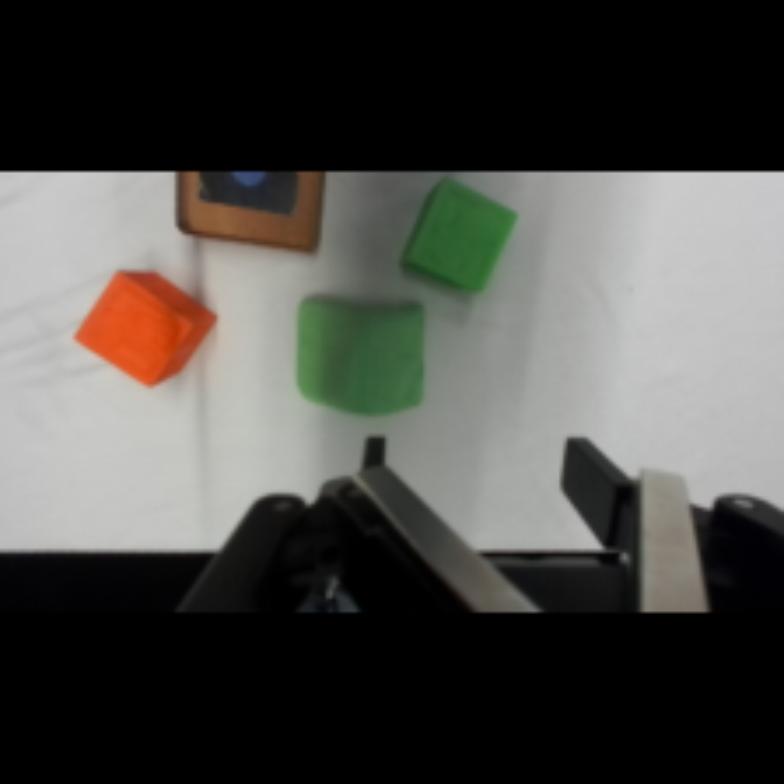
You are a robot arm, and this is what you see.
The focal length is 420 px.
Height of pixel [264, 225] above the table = 1.5 in
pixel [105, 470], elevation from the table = 0.0 in
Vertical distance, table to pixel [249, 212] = 1.5 in
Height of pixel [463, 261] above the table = 2.0 in
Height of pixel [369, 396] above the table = 1.5 in
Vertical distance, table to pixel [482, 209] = 2.1 in
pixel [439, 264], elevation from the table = 2.0 in
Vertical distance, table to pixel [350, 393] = 1.5 in
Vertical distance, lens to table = 13.4 in
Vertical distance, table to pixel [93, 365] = 0.0 in
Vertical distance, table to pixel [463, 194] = 2.1 in
